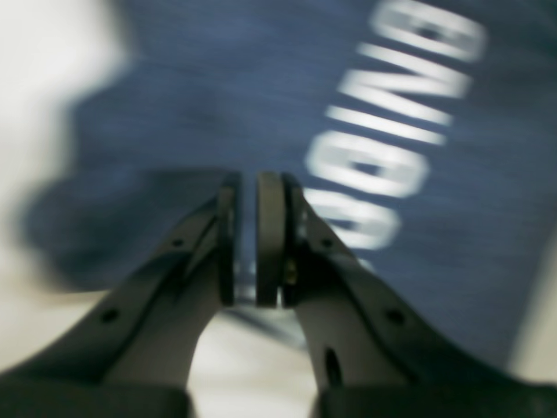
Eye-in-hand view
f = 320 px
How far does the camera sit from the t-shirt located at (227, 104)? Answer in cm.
15.4 centimetres
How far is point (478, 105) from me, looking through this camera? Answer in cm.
17.6 centimetres
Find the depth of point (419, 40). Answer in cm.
17.1 centimetres
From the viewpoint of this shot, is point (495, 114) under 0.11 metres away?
no
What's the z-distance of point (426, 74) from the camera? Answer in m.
0.173 metres
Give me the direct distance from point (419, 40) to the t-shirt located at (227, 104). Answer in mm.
107 millimetres
